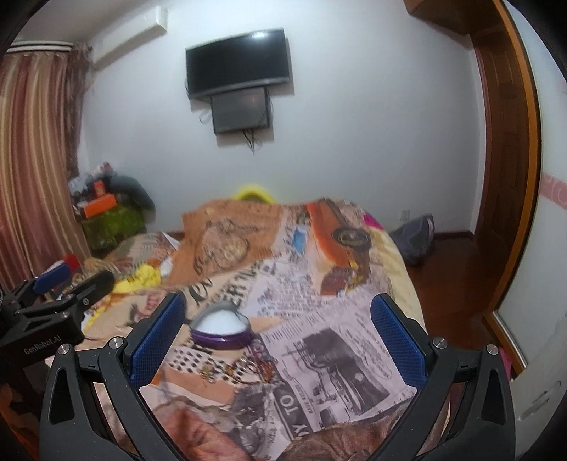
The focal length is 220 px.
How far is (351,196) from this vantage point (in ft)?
5.163

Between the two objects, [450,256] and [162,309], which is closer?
[162,309]

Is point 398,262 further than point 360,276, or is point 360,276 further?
point 398,262

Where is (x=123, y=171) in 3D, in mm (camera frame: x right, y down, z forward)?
(-1412, -577, 1594)

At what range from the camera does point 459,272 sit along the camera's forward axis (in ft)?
4.050

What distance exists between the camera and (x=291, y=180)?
5.129 ft

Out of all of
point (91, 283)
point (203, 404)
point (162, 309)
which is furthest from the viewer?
point (203, 404)

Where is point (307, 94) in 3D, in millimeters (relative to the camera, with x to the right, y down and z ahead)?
(214, -965, 1282)

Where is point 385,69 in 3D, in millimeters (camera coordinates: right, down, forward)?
(802, -1208, 1113)

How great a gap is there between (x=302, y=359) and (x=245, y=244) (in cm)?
51.3

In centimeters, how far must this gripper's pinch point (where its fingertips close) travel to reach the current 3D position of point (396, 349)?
7.5

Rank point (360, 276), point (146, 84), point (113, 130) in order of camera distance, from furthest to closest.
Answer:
1. point (113, 130)
2. point (146, 84)
3. point (360, 276)

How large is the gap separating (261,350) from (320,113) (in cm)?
148.1

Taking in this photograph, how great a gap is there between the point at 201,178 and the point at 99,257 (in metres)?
1.163

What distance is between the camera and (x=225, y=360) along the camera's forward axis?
0.286 meters

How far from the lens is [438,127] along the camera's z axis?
123.1cm

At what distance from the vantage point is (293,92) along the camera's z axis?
50.46 inches

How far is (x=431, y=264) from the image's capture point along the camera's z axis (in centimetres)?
139.5

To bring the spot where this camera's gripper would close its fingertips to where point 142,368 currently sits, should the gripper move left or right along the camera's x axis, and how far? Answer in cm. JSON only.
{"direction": "left", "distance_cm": 5.5}

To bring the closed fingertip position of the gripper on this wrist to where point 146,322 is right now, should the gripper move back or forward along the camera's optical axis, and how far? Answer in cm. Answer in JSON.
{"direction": "back", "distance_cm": 4.7}

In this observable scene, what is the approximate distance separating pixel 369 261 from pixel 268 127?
117.5cm

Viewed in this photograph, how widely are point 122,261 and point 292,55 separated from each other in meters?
1.725

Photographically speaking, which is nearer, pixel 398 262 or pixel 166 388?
pixel 166 388

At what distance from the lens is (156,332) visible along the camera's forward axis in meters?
0.080

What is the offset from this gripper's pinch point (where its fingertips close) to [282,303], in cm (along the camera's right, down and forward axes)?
(1.1, 9.9, 28.7)

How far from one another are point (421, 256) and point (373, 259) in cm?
96.6

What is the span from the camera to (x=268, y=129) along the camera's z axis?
1413mm
